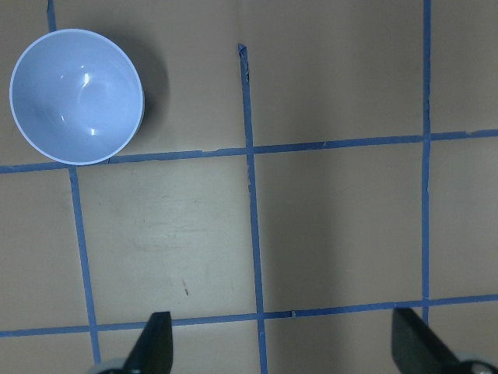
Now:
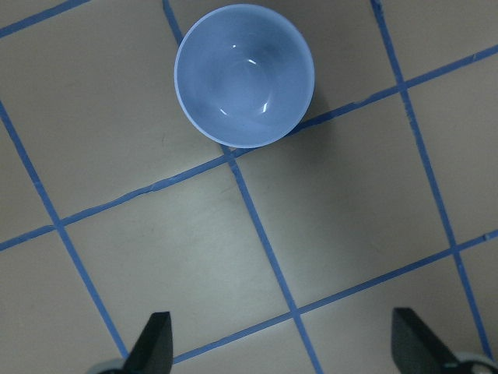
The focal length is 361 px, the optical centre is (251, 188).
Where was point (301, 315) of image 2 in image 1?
[99, 332]
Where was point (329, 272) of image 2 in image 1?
[137, 300]
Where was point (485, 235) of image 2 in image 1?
[292, 312]
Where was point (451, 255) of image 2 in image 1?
[256, 321]
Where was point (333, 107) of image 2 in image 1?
[181, 149]
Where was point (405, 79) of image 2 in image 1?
[254, 145]
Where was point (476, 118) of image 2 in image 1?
[312, 201]
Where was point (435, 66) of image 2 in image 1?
[285, 142]
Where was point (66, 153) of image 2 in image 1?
out of view
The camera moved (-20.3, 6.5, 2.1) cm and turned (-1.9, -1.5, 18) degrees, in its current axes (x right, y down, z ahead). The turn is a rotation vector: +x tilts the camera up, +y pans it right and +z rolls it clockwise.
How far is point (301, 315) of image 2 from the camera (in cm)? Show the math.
Same point in image 1: (99, 332)
Lens distortion: small
Without the rotation = (99, 332) rotated by (1.9, 1.5, -18) degrees = (161, 355)
Parallax in x = 161 − 301 = -140 px
Pixels from centre = 161 − 251 = -90 px
Depth = (focal length × move right − pixels from centre × move ahead) / parallax = (361 × (-20.3) − (-90) × 2.1) / (-140) = (-7328.3 − (-189)) / (-140) = -7139.3 / (-140) = 51.0 cm
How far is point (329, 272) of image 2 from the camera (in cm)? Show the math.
Same point in image 1: (137, 300)
Lens distortion: small
Without the rotation = (137, 300) rotated by (1.9, 1.5, -18) degrees = (186, 314)
Parallax in x = 186 − 329 = -143 px
Pixels from centre = 186 − 251 = -65 px
Depth = (focal length × move right − pixels from centre × move ahead) / parallax = (361 × (-20.3) − (-65) × 2.1) / (-143) = (-7328.3 − (-136.5)) / (-143) = -7191.8 / (-143) = 50.3 cm
